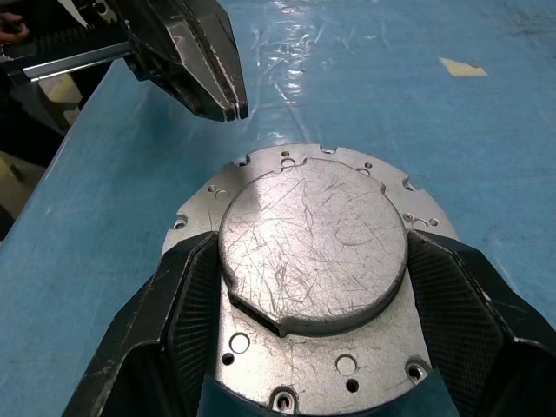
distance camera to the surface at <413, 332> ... 0.086 meters
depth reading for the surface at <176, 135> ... 0.227 meters
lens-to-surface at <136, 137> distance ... 0.231 meters
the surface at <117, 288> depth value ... 0.157 meters
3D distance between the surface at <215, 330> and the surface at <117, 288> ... 0.091 meters
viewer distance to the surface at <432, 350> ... 0.083 meters
